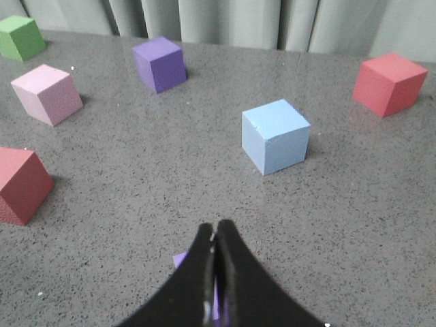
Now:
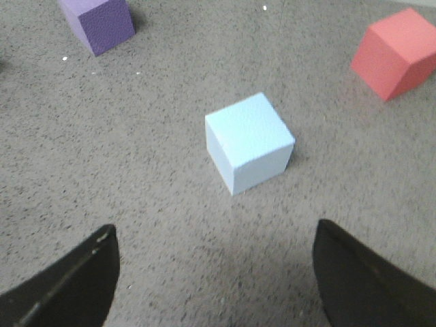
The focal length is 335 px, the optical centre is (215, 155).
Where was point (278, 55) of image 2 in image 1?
[295, 91]
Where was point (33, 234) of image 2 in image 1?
[109, 199]
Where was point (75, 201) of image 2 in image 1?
[141, 179]
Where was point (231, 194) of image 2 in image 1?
[263, 174]
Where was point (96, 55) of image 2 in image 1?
[157, 92]
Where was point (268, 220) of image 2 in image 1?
[293, 191]
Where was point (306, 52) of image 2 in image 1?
[317, 88]
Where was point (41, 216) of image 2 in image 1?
[116, 188]
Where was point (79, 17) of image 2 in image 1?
[150, 62]
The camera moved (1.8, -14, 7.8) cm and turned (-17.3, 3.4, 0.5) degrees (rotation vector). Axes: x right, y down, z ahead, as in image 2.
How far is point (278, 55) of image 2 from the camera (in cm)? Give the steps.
In image 1: (295, 91)
Lens distortion: small
Without the rotation = (295, 91) rotated by (17.3, -3.4, -0.5) degrees = (281, -23)
Disparity in y = -23 − 55 = -78 px
Pixels from centre = -23 − 155 = -178 px
Depth = (focal length × move down − pixels from centre × move ahead) / disparity = (335 × (-14) − (-178) × 7.8) / (-78) = (-4690 − (-1388.4)) / (-78) = -3301.6 / (-78) = 42.3 cm
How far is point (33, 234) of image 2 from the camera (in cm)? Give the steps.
In image 1: (109, 199)
Lens distortion: small
Without the rotation = (109, 199) rotated by (17.3, -3.4, -0.5) degrees = (86, 98)
Disparity in y = 98 − 234 = -136 px
Pixels from centre = 98 − 155 = -57 px
Depth = (focal length × move down − pixels from centre × move ahead) / disparity = (335 × (-14) − (-57) × 7.8) / (-136) = (-4690 − (-444.6)) / (-136) = -4245.4 / (-136) = 31.2 cm
